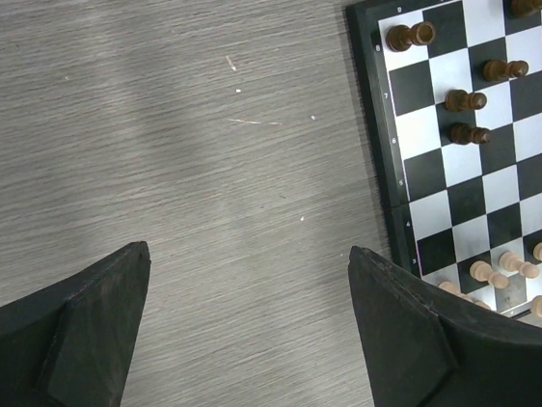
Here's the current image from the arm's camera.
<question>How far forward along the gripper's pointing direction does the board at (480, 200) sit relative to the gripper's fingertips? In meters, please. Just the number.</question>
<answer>0.125</answer>
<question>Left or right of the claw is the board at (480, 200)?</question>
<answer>right</answer>
